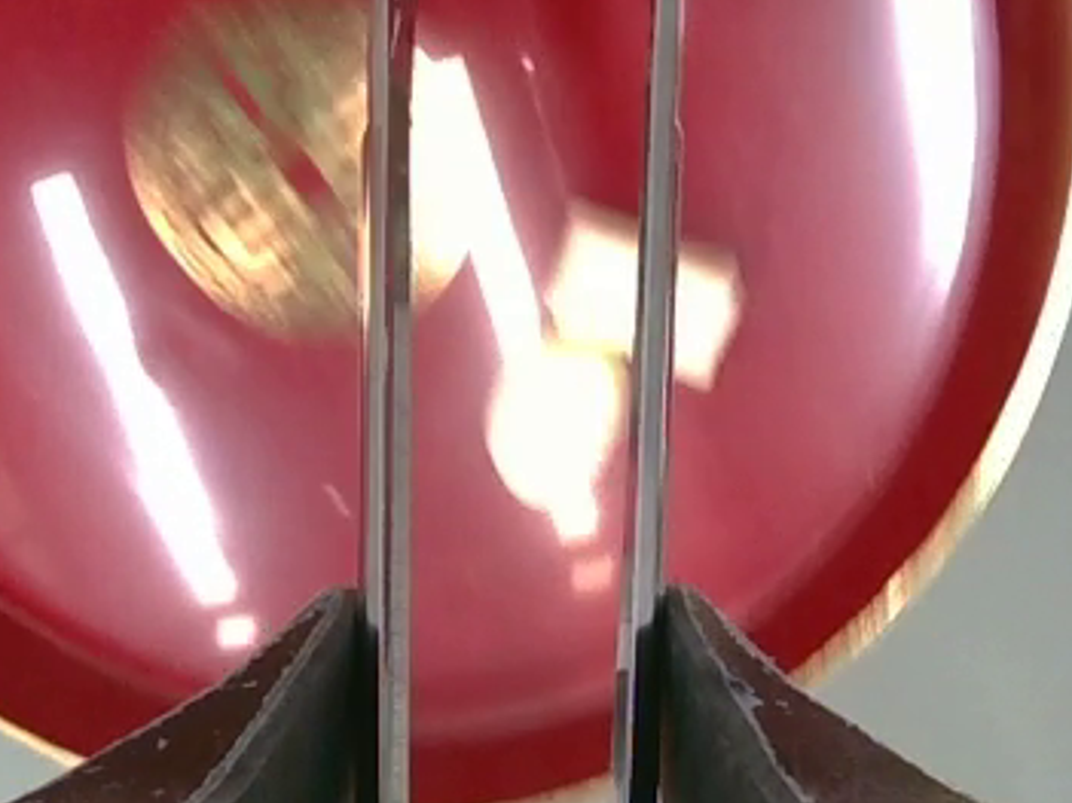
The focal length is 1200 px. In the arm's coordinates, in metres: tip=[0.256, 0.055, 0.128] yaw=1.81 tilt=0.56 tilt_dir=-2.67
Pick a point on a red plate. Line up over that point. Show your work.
Red plate: at (29, 383)
Spot straight below the gripper: (589, 378)
Offset right in the image ≈ -0.131 m
Offset up in the image ≈ -0.010 m
Image right, in the arm's axes = (cos(yaw), sin(yaw)) = (cos(1.81), sin(1.81)) = (-0.237, 0.972)
Image up, in the arm's axes = (-sin(yaw), cos(yaw)) = (-0.972, -0.237)
Move = offset right × image right + offset up × image up = -0.131 × (-0.237, 0.972) + (-0.010) × (-0.972, -0.237) = (0.041, -0.125) m
Goal = tip + move = (0.256, 0.055) + (0.041, -0.125) = (0.297, -0.070) m
Length of the move = √(0.041² + (-0.125)²) = 0.132 m
Lined up before the move (within 0.02 m)? 0.132 ≥ 0.02, so no
